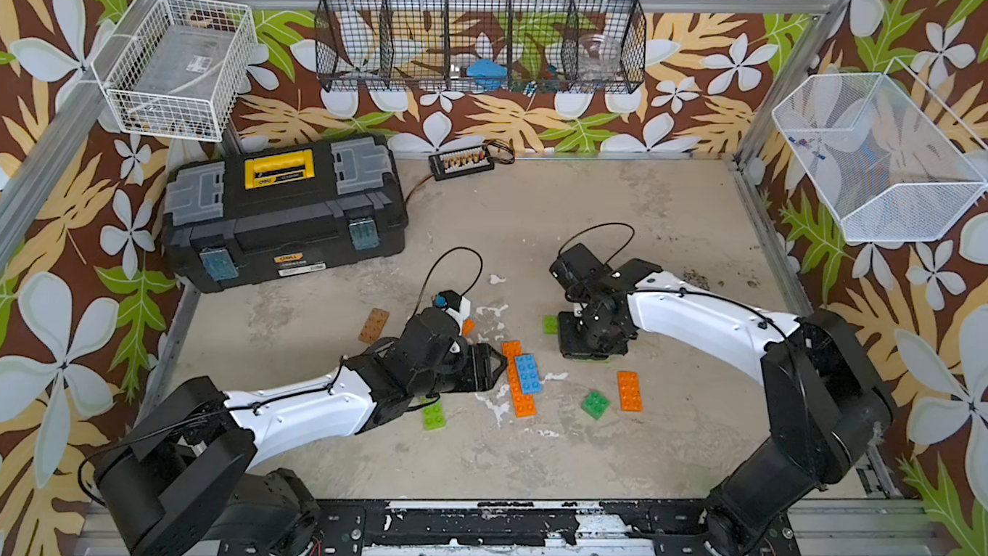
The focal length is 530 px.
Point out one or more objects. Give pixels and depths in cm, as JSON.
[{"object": "aluminium frame post", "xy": [830, 16], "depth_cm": 95.9}, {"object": "coiled dark cable", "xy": [513, 158], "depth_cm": 123.1}, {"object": "black power strip", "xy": [445, 165], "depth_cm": 120.1}, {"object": "black base rail", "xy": [677, 532], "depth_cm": 75.7}, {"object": "black toolbox yellow handle", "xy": [260, 211], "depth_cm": 90.9}, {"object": "dark green square lego brick", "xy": [594, 403], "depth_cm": 86.4}]
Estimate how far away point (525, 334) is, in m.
0.956
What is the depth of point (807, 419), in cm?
45.5
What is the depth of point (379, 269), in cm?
104.6
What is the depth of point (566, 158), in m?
1.260
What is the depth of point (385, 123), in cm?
120.5
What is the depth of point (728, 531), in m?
0.657
